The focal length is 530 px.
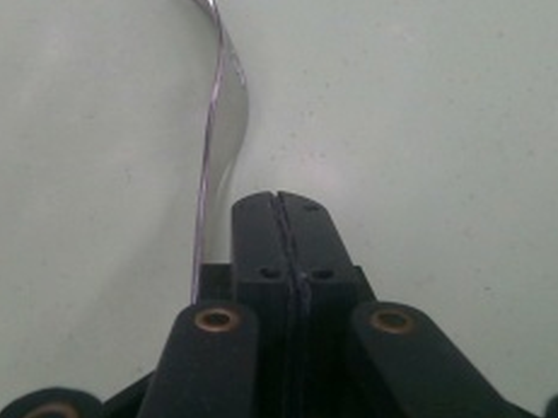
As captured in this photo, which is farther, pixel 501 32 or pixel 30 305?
pixel 501 32

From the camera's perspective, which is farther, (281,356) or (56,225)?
(56,225)

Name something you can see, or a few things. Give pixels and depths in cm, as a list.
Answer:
- fork [223,100]: 13.5 cm
- tray floor [491,76]: 14.3 cm

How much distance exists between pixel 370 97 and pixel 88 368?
0.095m

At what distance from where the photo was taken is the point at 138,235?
0.122m

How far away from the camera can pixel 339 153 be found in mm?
133

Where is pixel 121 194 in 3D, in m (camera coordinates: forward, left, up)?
(0.125, 0.039, 0.004)

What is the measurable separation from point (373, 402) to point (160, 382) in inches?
0.96

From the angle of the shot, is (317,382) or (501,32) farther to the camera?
(501,32)

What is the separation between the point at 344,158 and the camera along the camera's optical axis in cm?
13.3

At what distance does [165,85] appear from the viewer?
0.445 feet

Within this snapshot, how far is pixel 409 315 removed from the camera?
7.4 cm

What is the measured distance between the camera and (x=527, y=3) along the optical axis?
0.152m

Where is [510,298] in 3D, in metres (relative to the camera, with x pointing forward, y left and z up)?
(0.125, -0.052, -0.020)

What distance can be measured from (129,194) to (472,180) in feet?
0.275

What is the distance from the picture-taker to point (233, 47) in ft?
0.461

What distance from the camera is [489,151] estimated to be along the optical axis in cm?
13.6

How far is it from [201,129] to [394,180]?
50mm
